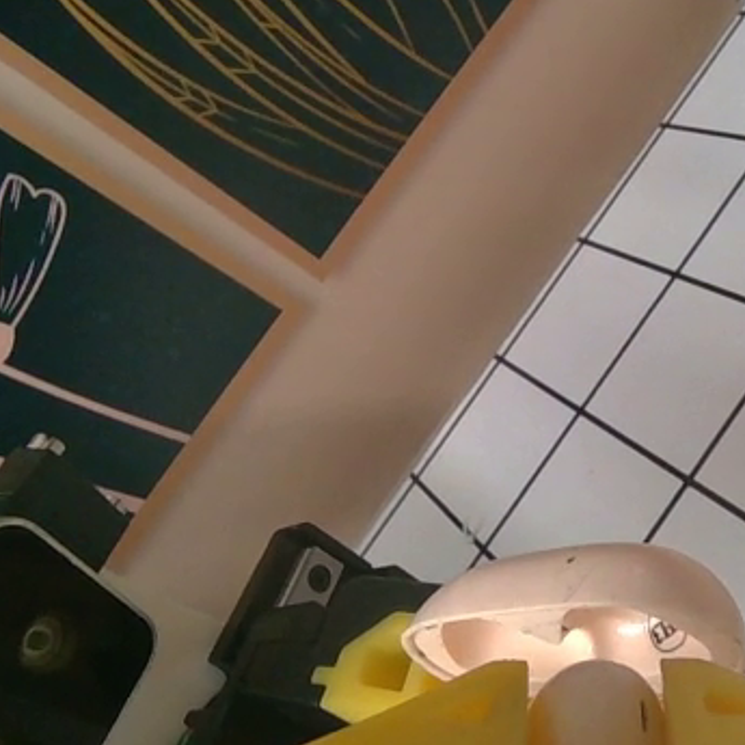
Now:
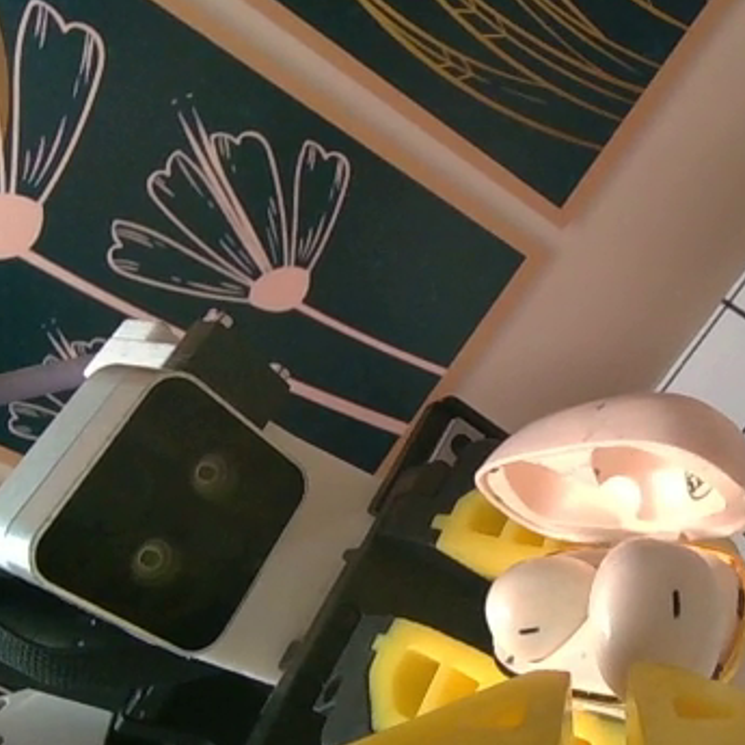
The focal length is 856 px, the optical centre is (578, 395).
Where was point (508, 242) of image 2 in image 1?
[260, 295]
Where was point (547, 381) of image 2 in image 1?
[308, 444]
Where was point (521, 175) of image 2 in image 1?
[275, 223]
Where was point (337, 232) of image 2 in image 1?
[50, 281]
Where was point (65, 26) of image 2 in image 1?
out of view
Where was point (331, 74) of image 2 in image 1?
[41, 100]
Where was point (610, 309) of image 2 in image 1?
[375, 366]
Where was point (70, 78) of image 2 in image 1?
out of view
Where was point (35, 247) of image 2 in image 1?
out of view
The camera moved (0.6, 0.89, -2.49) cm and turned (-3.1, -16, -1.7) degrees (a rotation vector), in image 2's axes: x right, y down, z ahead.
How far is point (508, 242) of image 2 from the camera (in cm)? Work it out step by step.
Same point in image 1: (260, 295)
Lens distortion: small
Corrected for the turn = (260, 295) rotated by (3.1, 16, 1.7) degrees = (515, 249)
Shift in x = 515 - 508 = 7 px, too small to triangulate
Depth: about 62.6 cm
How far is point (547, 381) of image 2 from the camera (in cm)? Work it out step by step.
Same point in image 1: (308, 444)
Lens distortion: small
Corrected for the turn = (308, 444) rotated by (3.1, 16, 1.7) degrees = (555, 392)
Shift in y = 392 - 381 = 11 px
Pixels from centre = 392 - 395 = -3 px
Depth = (focal length * move down - pixels from centre * move ahead) / shift = (856 * 0.89 - (-3) * (-2.49)) / 11 = (761.84 - 7.47) / 11 = 754.37 / 11 = 68.6 cm
